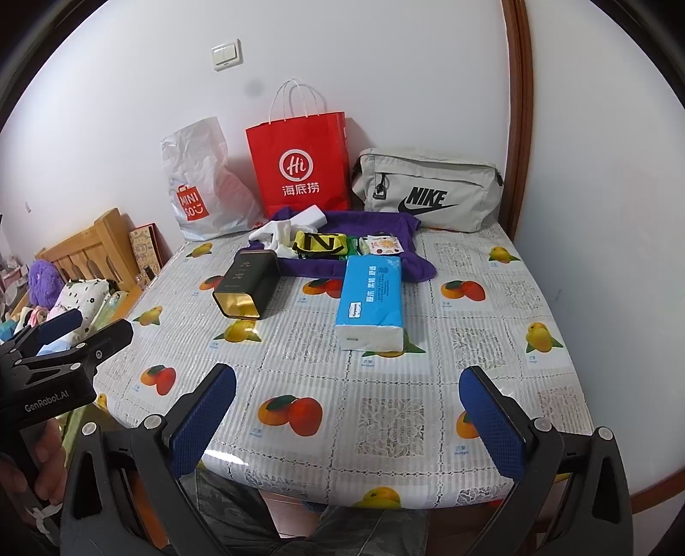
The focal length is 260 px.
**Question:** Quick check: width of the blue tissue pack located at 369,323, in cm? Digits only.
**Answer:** 8.3

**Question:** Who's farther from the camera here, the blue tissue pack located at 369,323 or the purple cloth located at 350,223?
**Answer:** purple cloth

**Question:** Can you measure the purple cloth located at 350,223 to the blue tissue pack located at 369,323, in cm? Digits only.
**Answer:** 35.9

